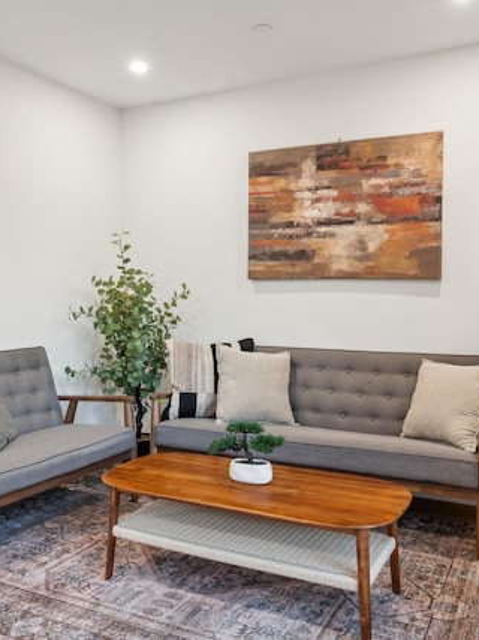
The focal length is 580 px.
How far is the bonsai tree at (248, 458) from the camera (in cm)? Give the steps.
Opposite edges: (208, 446), (281, 446)
Real size ≈ 32.1 cm
Size in pixels = 281 - 208 = 73 px
Distance from the camera = focal length × real size / size in pixels = 580 × 32.1 / 73 = 255.0 cm
